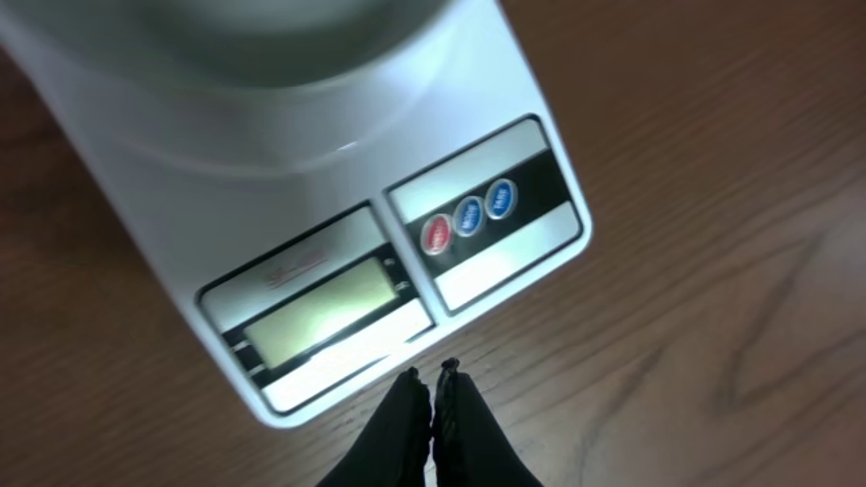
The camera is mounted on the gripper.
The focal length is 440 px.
> Left or right: which way does the button at x=470, y=211 travel to reach the scale at x=329, y=263 in this shot?
Left.
> Where the display at x=356, y=292 currently is, that's where the scale at x=329, y=263 should go; what's the move in the camera's left/right, up/down and forward/back directions?
Right 9 mm, down 11 mm, forward 4 mm.
> In image coordinates, must the button at x=470, y=211 move up or down to reach the display at x=356, y=292?
Down.
> Is the display at x=356, y=292 thinner than 30 mm across?
Yes.
